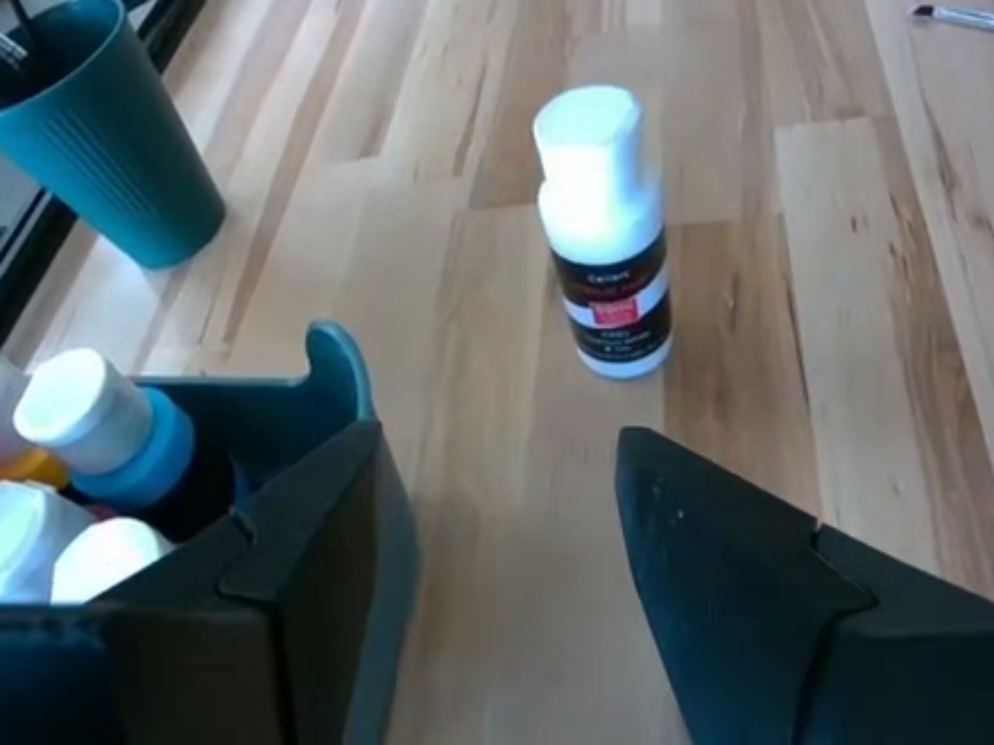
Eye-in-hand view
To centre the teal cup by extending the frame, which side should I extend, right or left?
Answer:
Left
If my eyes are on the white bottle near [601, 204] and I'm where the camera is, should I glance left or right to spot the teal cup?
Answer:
Left
